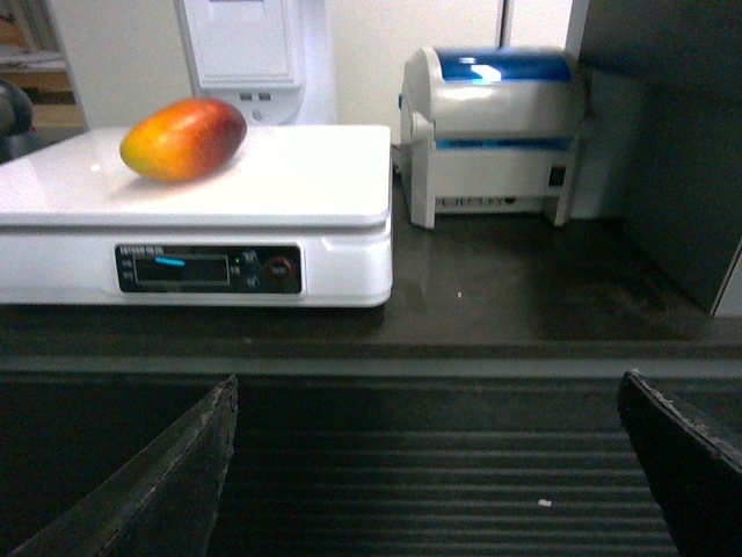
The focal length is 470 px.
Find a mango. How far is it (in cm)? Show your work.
Position in the image: (191, 136)
Opposite edges: (167, 106), (201, 175)
Apparent size = √((201 - 167)² + (175 - 106)²) = 77 px
True size ≈ 5.8 cm
Depth = focal length × true size / apparent size = 470 × 5.8 / 77 = 35.4 cm
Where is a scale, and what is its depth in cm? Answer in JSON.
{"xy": [286, 226], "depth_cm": 32.0}
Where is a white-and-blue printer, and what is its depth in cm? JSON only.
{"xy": [493, 115], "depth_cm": 44.6}
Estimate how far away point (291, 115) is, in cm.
61.6
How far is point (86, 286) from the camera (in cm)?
33.7
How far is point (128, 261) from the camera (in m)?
0.326
